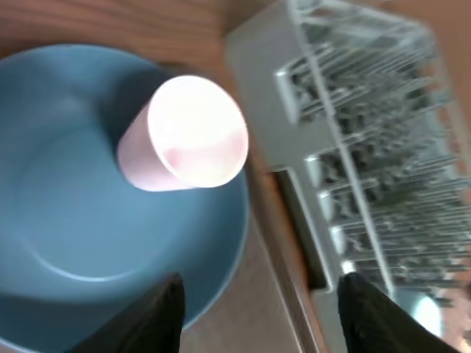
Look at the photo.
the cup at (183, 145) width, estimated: 8.9 cm
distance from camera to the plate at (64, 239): 22.2 cm
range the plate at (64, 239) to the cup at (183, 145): 10.7 cm
